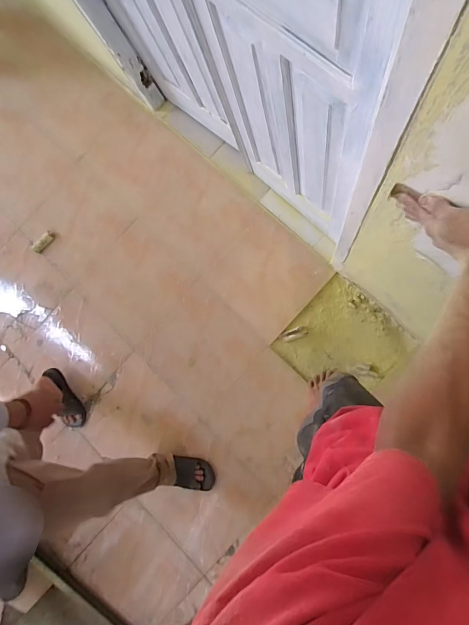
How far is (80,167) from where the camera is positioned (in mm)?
1584

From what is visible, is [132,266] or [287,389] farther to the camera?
[132,266]

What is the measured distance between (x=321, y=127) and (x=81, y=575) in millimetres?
1826

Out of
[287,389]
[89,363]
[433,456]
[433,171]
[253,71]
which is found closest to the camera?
[433,456]

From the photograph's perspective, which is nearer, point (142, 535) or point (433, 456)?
point (433, 456)

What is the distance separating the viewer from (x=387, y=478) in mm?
278

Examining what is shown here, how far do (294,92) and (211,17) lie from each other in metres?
0.222

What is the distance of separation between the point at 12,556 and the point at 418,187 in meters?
1.150

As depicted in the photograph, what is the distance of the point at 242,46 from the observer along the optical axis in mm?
673

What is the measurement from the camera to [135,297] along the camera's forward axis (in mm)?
1532

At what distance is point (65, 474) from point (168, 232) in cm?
92.6

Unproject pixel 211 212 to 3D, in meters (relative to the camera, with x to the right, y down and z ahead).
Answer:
(-0.090, -0.426, 1.468)

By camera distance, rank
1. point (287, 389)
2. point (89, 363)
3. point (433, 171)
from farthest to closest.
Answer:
1. point (89, 363)
2. point (287, 389)
3. point (433, 171)

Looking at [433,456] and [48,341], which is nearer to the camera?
[433,456]

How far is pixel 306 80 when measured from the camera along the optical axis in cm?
60.9

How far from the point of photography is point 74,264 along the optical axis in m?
1.568

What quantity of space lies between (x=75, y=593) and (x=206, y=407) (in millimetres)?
928

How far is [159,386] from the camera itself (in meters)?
1.490

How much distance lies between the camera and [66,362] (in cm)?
150.2

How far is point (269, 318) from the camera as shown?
4.568ft

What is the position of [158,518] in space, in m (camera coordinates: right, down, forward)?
(-0.300, 0.829, 1.538)

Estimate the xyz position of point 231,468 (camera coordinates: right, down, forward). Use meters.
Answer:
(-0.003, 0.596, 1.421)

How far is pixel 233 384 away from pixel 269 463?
316 millimetres
